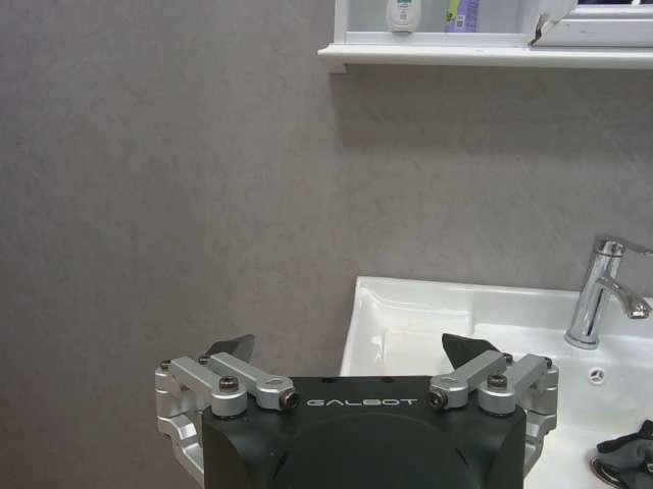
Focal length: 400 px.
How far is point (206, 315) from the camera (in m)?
0.84
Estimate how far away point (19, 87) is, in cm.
73.6
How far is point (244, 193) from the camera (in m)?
0.76
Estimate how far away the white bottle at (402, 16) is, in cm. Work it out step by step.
Actual size: about 4.6 cm
Edge pixels: (387, 16), (419, 16)
Size in the image = 419 - 387 = 32 px
Distance = focal length * actual size / size in the image = 400 * 4.6 / 32 = 57.5 cm
